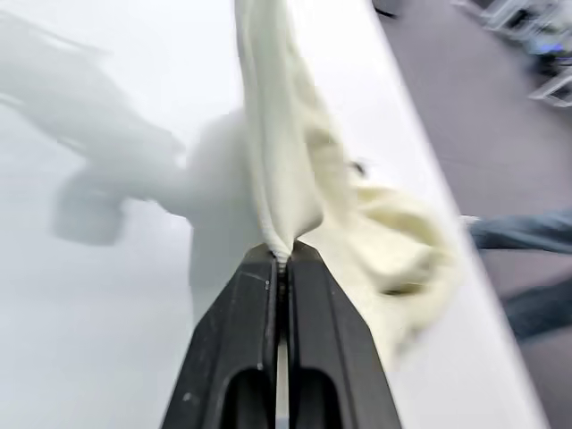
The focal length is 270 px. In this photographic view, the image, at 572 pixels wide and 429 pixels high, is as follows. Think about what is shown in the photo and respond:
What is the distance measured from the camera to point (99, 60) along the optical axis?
9.79 inches

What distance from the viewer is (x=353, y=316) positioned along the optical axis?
0.064m

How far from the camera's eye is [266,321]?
6.1 cm

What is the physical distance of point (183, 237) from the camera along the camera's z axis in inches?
8.84

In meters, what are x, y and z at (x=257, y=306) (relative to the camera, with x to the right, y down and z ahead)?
(-0.007, 0.018, 0.064)

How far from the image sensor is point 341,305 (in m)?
0.066

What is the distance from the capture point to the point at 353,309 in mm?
66

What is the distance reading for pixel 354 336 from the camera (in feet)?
0.200

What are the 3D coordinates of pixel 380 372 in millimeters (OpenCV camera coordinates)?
(20, 30, 57)

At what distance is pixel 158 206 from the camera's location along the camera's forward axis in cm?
22.6

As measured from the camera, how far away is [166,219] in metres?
0.224
